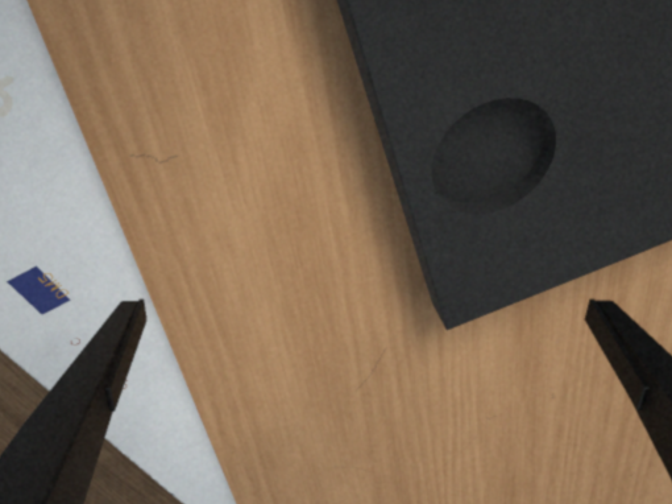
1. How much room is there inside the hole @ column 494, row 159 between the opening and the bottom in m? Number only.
0.006
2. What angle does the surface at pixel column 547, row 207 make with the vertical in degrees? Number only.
90
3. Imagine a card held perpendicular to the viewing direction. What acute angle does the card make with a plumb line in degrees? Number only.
50
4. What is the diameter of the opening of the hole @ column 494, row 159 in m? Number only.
0.031
